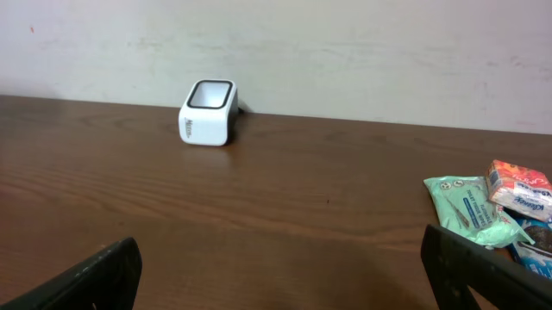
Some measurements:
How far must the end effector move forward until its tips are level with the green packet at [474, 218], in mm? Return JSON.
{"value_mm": 182}
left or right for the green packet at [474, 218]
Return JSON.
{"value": "right"}
